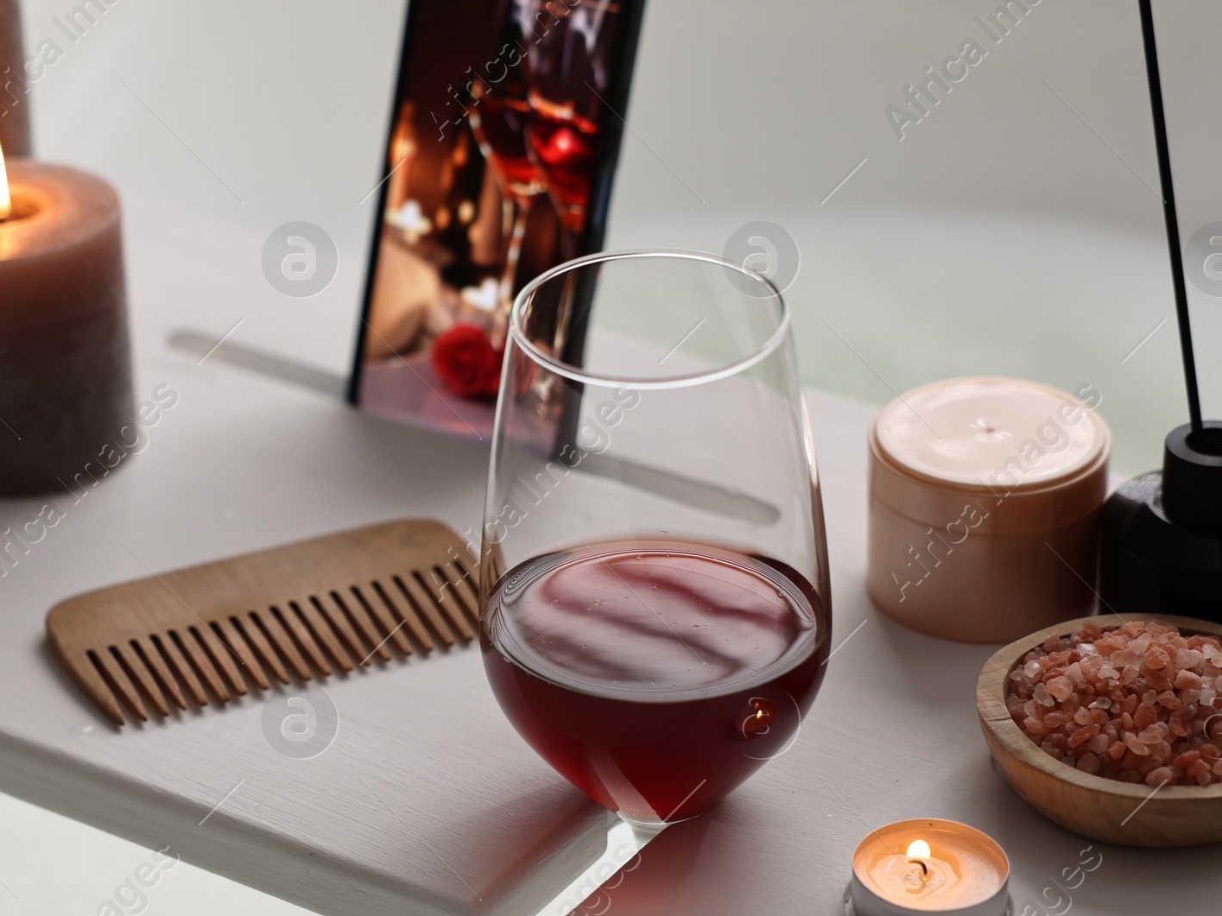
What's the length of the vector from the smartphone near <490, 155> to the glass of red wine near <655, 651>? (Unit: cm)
24.2cm.
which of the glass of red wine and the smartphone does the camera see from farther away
The smartphone.
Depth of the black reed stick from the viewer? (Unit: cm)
74.6cm.
